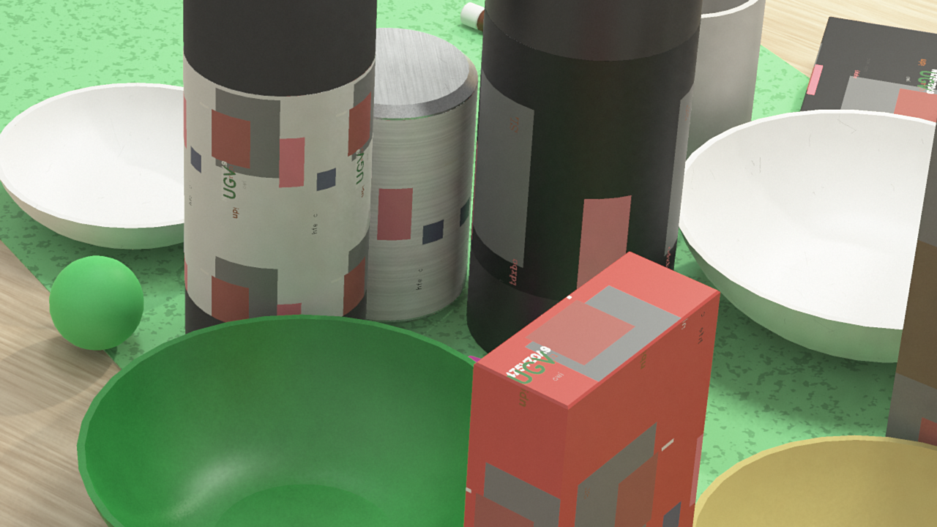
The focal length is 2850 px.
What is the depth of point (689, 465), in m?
1.006
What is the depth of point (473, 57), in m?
1.438
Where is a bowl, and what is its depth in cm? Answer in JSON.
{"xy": [101, 165], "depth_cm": 132.5}
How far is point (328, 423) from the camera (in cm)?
114.8
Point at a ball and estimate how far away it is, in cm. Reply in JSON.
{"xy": [96, 303], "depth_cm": 118.4}
